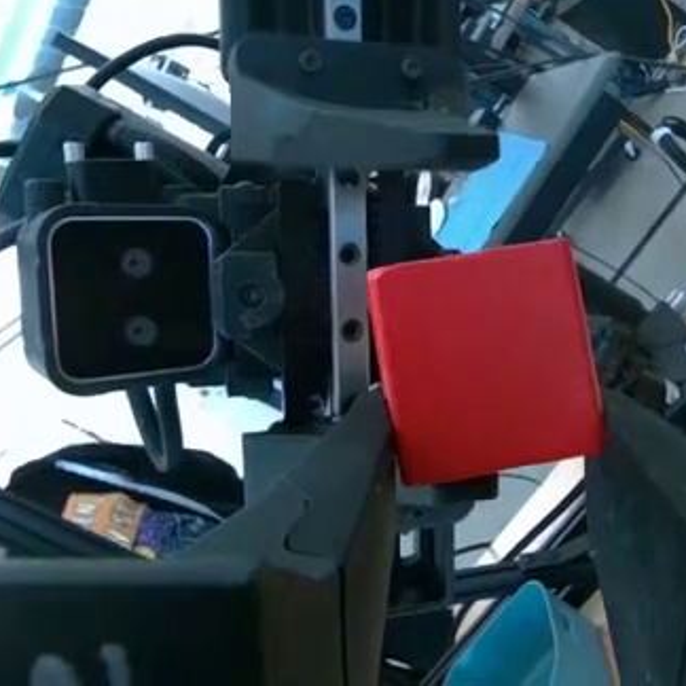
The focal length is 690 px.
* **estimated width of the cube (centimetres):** 3
